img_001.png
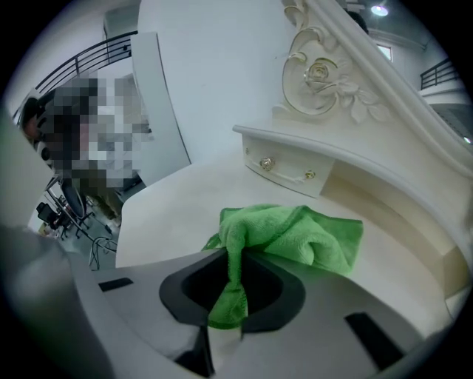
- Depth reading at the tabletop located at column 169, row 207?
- 187 mm
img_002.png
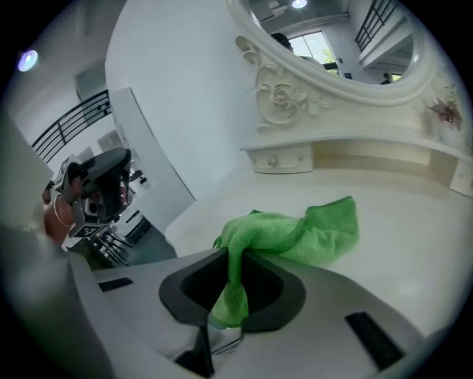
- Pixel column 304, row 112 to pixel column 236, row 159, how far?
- 366 mm
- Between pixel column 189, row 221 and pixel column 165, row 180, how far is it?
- 1106 mm
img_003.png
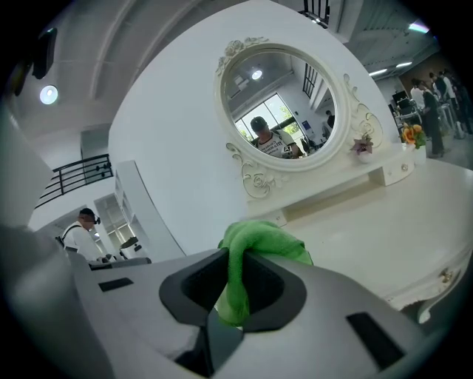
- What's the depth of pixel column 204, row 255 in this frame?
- 82 mm
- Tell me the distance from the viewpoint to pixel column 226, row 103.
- 456 mm
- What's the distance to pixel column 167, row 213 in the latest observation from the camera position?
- 1052 mm
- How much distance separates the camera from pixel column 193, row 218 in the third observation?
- 864 mm
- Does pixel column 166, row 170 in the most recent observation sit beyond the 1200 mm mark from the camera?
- no
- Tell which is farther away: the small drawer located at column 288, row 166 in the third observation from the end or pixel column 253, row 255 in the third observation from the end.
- the small drawer located at column 288, row 166 in the third observation from the end
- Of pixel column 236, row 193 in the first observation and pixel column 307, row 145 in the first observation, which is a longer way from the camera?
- pixel column 236, row 193 in the first observation
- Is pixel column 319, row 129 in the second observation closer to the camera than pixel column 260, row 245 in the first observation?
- no
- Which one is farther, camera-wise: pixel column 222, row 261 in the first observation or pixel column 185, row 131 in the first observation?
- pixel column 185, row 131 in the first observation
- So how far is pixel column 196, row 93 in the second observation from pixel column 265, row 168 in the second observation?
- 492 mm
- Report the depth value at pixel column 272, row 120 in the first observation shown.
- 247 mm
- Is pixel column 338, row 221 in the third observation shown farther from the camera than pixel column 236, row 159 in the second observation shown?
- no
